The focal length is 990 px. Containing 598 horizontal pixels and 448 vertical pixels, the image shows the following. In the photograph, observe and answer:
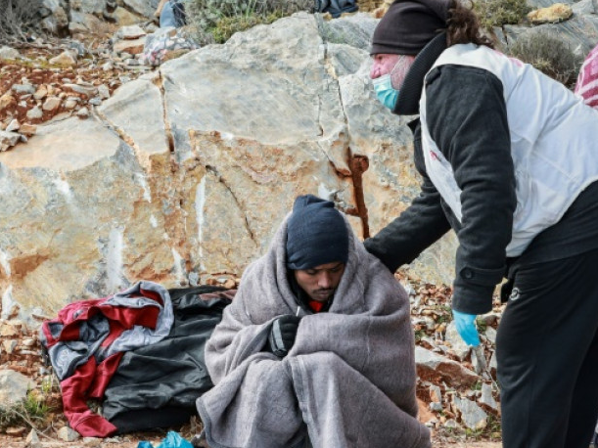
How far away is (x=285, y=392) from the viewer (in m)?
3.33

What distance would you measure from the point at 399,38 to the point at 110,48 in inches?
178

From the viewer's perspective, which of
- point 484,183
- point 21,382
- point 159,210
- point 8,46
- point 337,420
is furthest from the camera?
point 8,46

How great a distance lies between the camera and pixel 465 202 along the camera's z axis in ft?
8.83

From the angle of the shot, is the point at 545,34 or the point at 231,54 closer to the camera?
the point at 231,54

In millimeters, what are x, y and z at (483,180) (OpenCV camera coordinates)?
(486, -114, 2636)

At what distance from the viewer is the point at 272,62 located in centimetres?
614

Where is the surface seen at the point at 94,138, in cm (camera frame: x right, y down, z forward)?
(-114, -48, 549)

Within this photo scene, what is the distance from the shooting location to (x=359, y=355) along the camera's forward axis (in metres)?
3.40

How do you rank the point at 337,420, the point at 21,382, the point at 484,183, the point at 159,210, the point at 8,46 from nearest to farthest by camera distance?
the point at 484,183, the point at 337,420, the point at 21,382, the point at 159,210, the point at 8,46

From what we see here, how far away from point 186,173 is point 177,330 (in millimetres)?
1306

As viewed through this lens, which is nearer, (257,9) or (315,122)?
(315,122)

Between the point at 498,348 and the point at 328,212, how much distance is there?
82 centimetres

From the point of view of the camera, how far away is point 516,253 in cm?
288

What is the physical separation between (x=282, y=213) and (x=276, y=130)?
0.55 metres

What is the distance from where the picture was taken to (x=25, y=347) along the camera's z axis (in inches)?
186

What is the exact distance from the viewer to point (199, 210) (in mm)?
5371

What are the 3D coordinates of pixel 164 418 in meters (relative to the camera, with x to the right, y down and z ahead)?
(-0.55, 0.80, 4.08)

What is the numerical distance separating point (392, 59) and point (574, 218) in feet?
2.35

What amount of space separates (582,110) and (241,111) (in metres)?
3.10

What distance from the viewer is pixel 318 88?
19.6ft

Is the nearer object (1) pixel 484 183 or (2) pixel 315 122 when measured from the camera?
(1) pixel 484 183

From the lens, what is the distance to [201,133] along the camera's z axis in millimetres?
5537
